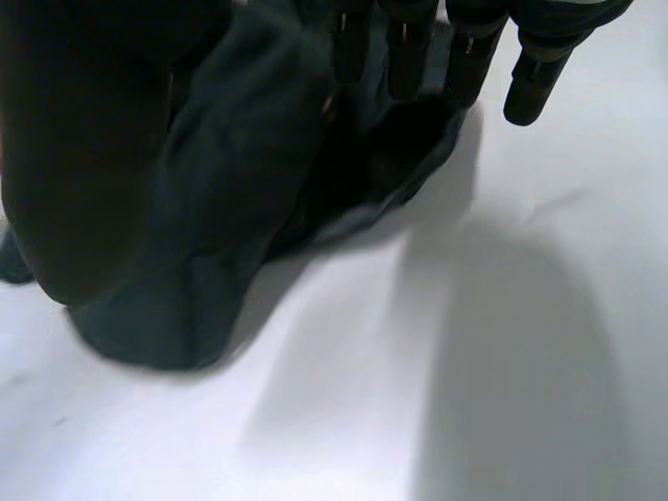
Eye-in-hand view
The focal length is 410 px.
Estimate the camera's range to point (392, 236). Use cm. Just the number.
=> 23.7
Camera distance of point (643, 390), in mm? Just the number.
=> 164
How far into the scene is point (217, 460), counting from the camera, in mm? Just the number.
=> 187
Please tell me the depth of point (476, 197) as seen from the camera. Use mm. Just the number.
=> 242
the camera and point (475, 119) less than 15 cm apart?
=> no
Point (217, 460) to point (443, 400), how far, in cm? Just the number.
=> 10.6
